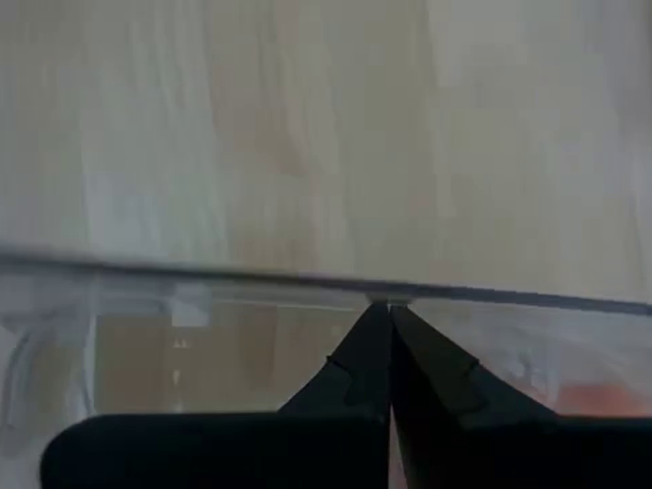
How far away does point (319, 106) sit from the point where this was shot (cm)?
16.4 cm.
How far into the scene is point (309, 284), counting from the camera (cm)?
15.9 cm.
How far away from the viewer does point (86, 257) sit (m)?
0.145 m.
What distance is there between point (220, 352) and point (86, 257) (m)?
0.053 m.
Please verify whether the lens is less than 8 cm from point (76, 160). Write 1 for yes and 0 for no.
0
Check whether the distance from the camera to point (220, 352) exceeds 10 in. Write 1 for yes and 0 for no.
0
